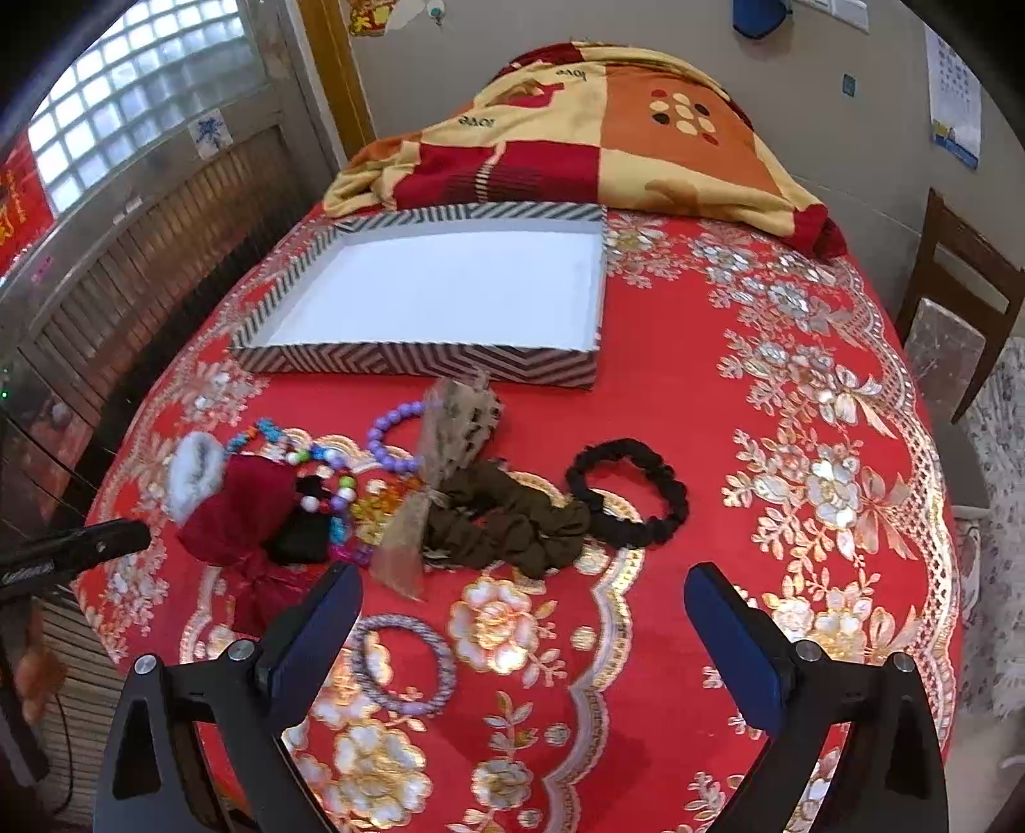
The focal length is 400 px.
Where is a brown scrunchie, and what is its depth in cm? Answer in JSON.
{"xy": [528, 533], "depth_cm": 18.8}
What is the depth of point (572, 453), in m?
0.235
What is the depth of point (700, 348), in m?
0.271
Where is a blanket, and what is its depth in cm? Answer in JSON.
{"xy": [574, 122], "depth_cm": 39.2}
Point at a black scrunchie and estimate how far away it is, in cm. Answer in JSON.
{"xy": [617, 533], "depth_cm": 19.5}
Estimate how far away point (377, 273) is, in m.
0.369
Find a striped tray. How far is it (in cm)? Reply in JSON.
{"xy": [535, 366], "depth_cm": 24.6}
